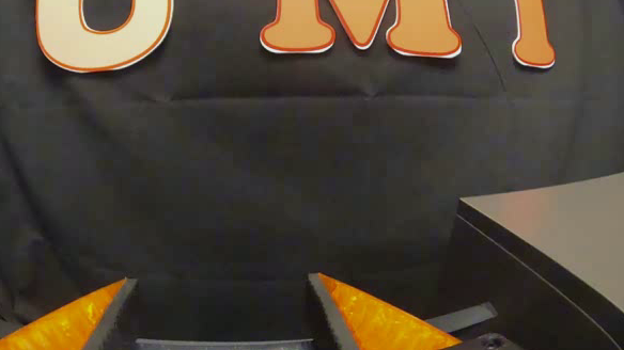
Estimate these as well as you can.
Query: How far does pixel (36, 160) lie from the point of view of this shot?
Result: 51 cm
Query: Give the depth of pixel (242, 228) relative to the camera.
Result: 61 cm
Query: How far does pixel (112, 261) lie from the point of view of this shot?
Result: 59 cm
Query: What distance is pixel (267, 243) from the camera at?
Result: 63 cm
